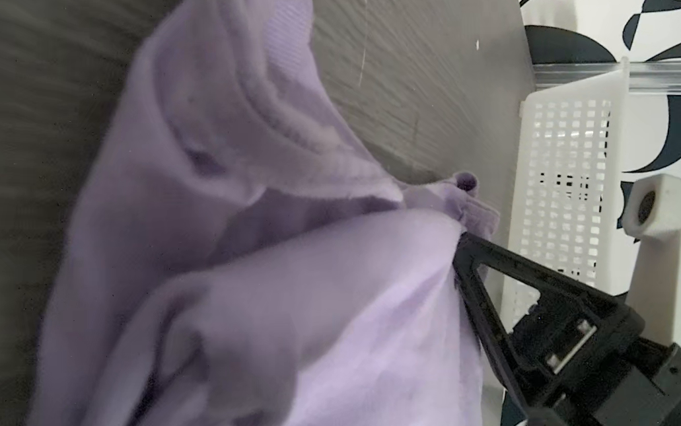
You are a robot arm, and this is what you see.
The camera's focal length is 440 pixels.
Which is the far one, the spot at pixel [674, 200] or the spot at pixel [65, 184]?
Answer: spot at pixel [674, 200]
How far is the spot at pixel [119, 184] from where the picture was taken (cm)? Round it. Just the number.
Answer: 8
Given the spot at pixel [89, 178] and the spot at pixel [572, 199], return the one farther from the camera.
Answer: spot at pixel [572, 199]
From where this photo was taken, how far away is the spot at pixel [559, 232] (cm)? Round it. Just the number.
Answer: 46
In this picture, how far from the camera is the spot at pixel [459, 257] (cm)? Round it. Just the number.
Answer: 22
